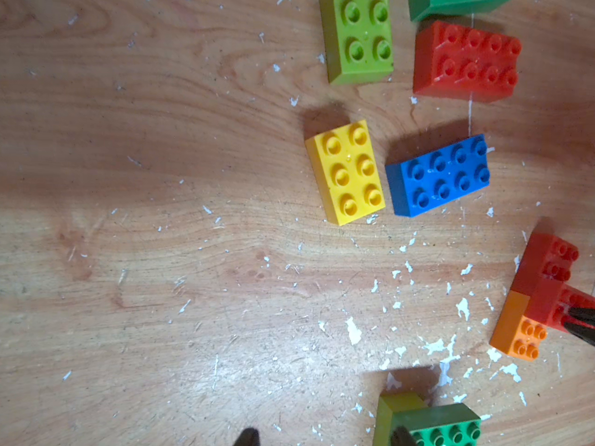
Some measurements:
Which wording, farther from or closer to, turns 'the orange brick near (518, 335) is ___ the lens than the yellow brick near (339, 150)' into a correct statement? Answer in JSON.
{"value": "farther from"}

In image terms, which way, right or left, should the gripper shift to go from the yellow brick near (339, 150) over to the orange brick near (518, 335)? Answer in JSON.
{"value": "right"}

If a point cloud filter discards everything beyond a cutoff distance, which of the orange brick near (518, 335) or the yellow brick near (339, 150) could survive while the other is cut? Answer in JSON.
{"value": "the yellow brick"}

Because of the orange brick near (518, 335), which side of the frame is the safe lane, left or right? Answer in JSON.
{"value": "left"}

